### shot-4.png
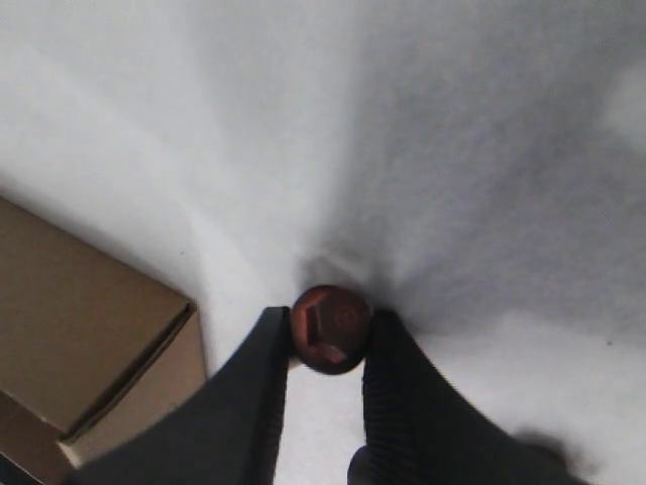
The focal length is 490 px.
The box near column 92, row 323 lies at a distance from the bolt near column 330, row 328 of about 0.079 m.
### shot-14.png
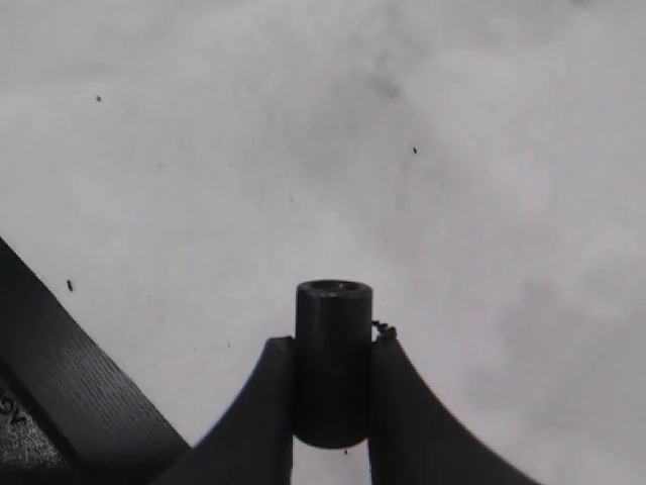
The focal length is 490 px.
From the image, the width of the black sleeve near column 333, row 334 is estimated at 0.015 m.
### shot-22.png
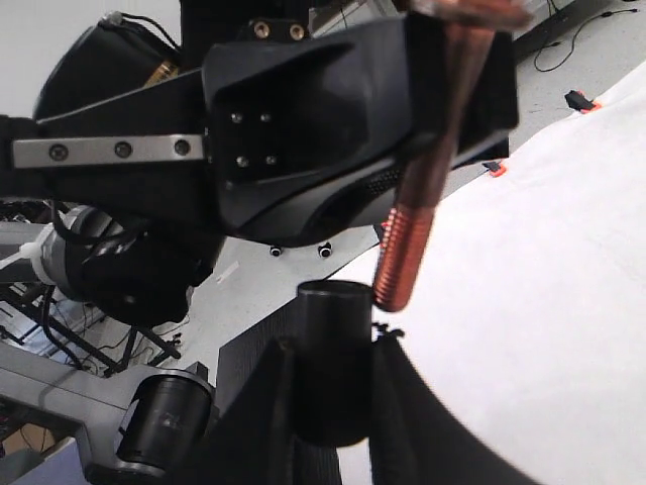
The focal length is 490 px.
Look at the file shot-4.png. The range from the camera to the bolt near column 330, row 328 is 0.107 m.
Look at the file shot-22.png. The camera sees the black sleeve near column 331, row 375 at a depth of 0.103 m.
